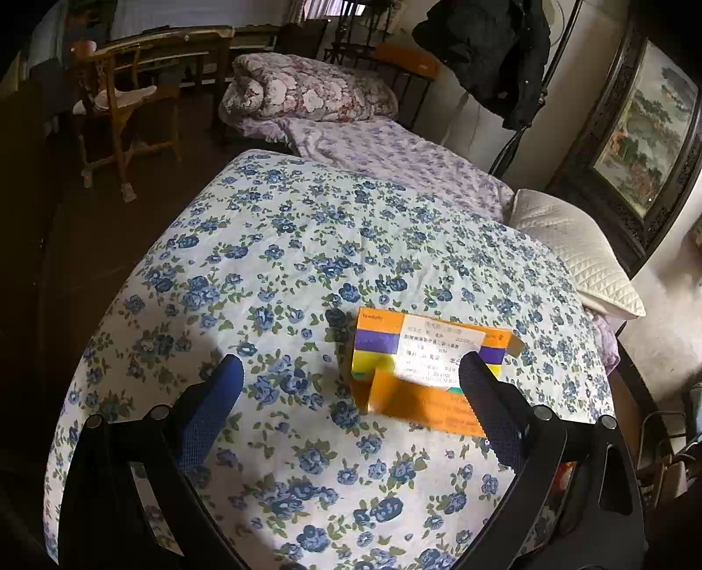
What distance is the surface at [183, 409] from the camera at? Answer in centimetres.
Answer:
6.6 centimetres.
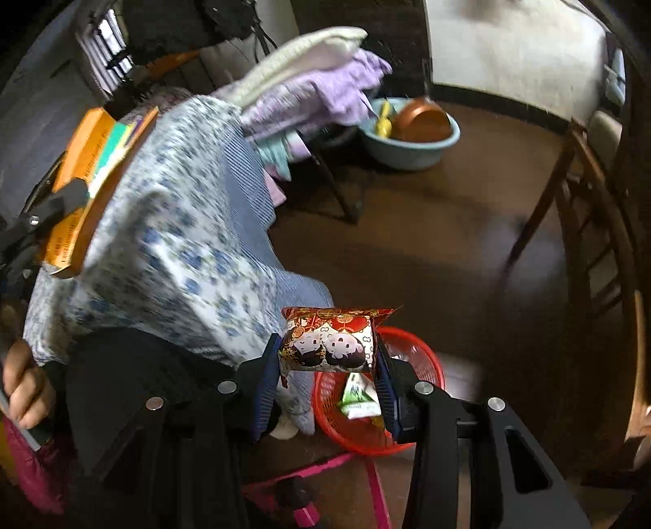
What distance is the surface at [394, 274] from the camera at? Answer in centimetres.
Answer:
63.9 centimetres.
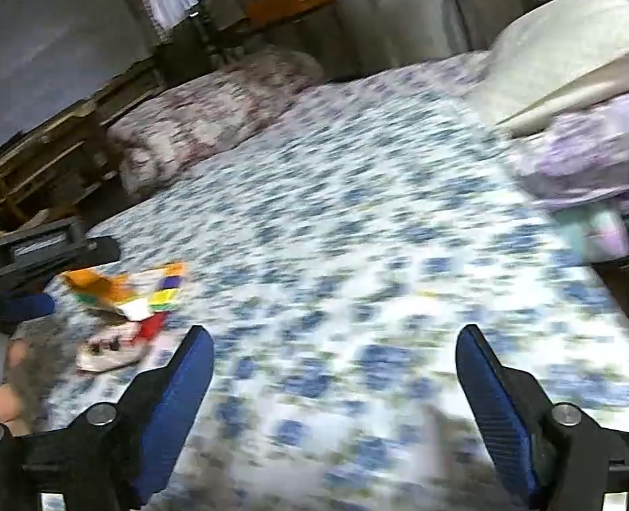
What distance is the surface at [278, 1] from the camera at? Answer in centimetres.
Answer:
150.0 centimetres.
